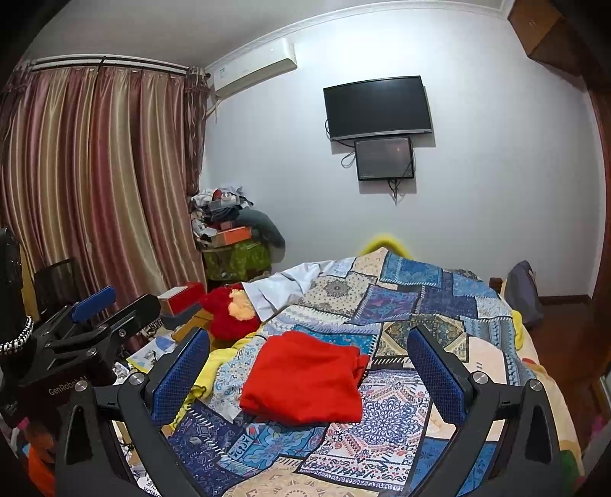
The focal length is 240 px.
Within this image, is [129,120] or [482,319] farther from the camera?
[129,120]

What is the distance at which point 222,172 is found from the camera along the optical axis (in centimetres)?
212.5

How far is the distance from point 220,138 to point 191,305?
1687 millimetres

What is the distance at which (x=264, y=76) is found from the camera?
1613mm

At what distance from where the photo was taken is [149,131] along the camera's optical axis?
1.452 meters

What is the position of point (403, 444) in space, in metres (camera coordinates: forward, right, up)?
(0.265, 0.153, -0.302)

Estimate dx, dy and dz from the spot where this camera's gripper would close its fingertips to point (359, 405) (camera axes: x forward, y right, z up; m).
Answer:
(0.242, 0.095, -0.242)

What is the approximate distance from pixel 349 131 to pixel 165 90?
1786 millimetres

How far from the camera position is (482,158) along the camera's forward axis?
1.190m

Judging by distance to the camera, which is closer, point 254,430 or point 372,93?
point 254,430

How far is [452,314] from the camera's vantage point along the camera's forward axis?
1.990 ft

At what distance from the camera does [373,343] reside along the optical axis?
0.581 meters

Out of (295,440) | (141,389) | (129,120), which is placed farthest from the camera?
(129,120)

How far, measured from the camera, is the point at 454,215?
4.630 ft

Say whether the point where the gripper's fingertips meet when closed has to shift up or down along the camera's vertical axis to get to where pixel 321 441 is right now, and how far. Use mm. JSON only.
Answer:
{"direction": "down", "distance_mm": 284}

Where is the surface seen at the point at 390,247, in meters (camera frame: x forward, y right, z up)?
(1.693, 0.620, 0.079)

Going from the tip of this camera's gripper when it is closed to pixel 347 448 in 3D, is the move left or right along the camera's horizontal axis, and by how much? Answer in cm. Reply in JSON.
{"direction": "right", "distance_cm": 6.1}

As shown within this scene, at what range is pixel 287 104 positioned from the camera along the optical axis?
5.445 feet

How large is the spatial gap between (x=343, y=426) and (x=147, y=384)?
15.46 inches

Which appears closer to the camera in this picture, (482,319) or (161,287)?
(482,319)

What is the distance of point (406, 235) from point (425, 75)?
124.5 cm

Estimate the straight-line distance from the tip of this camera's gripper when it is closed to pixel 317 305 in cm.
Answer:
71.5

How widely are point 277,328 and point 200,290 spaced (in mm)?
803

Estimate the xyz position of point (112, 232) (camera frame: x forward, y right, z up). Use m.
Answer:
(1.250, -1.412, 0.183)

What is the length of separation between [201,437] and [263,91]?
2.315m

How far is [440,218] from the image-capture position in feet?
4.808

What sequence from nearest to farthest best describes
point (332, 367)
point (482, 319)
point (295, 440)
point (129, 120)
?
point (295, 440)
point (332, 367)
point (482, 319)
point (129, 120)
